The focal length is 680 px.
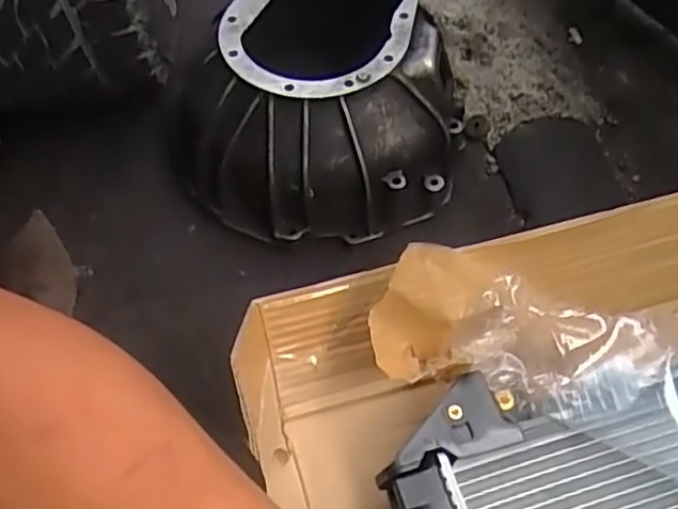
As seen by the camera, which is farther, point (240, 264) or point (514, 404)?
point (240, 264)

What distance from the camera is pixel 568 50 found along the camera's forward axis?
102.9 cm

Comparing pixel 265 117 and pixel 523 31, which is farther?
pixel 523 31

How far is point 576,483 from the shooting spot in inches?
19.20

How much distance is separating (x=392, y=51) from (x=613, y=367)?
1.470 feet

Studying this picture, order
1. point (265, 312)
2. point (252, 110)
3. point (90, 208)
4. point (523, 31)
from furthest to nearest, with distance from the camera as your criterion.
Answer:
point (523, 31), point (90, 208), point (252, 110), point (265, 312)

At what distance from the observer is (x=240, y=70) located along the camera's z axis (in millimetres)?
792

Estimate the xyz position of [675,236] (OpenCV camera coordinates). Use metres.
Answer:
(0.300, -0.015, 0.612)

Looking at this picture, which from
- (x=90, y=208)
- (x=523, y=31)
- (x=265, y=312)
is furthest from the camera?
(x=523, y=31)

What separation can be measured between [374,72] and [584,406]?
0.444m

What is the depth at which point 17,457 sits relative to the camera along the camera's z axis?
259mm

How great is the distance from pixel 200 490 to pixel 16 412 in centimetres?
8.9

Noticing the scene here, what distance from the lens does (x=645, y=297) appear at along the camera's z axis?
617mm

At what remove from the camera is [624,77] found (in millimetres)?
1024

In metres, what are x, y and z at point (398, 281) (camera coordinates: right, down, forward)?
(0.043, 0.020, 0.487)

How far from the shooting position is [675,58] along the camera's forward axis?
1.042 metres

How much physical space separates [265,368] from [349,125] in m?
0.351

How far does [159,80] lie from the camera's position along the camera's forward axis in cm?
87.8

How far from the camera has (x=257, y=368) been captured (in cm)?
53.1

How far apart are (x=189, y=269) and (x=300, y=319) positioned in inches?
14.01

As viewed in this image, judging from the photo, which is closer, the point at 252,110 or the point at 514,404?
the point at 514,404

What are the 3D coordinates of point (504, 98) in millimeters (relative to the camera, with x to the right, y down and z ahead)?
(229, -214, 958)

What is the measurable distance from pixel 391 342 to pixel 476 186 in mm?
482
